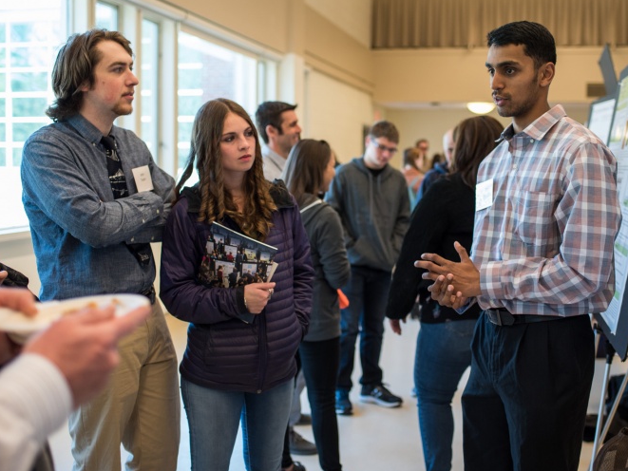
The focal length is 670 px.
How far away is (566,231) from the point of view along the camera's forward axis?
1667 mm

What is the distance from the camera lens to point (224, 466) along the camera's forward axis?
80.5 inches

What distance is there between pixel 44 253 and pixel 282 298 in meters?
0.72

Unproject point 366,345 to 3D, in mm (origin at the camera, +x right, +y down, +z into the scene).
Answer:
(332, 693, 4255)

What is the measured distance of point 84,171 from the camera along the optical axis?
2.00 metres

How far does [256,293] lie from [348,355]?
2.10m

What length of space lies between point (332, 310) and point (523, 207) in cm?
125

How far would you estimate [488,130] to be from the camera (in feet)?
8.47

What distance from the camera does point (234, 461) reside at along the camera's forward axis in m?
3.32

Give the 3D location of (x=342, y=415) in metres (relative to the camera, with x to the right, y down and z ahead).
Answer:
(0.17, 1.04, 3.91)

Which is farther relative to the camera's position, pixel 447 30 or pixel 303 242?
pixel 447 30

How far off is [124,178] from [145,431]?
2.56 ft

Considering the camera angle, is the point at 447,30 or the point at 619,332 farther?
the point at 447,30

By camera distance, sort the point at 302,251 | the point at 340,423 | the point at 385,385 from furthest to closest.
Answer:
the point at 385,385, the point at 340,423, the point at 302,251

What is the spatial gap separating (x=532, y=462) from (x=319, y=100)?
861cm

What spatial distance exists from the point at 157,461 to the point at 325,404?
0.88 meters

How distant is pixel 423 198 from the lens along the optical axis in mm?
2549

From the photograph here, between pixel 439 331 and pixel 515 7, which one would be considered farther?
pixel 515 7

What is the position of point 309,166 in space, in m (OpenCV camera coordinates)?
(-0.02, -0.30, 2.91)

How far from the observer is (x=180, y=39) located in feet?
21.0

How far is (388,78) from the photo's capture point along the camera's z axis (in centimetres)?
1299

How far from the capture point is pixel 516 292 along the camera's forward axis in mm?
1722

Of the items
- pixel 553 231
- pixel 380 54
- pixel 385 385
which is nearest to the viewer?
pixel 553 231
